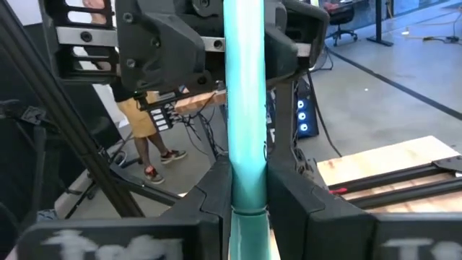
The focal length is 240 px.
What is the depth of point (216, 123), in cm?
267.5
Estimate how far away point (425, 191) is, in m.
0.482
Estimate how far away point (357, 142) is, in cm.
197.5
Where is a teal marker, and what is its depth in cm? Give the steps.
Pixel: (244, 13)
Endpoints: (228, 130), (265, 129)
Size in pixels = √((265 − 228)² + (130 − 129)²) = 37 px
Real size ≈ 1.5 cm
Distance from the camera = focal length × real size ÷ size in pixels = 240 × 1.5 ÷ 37 = 9.7 cm
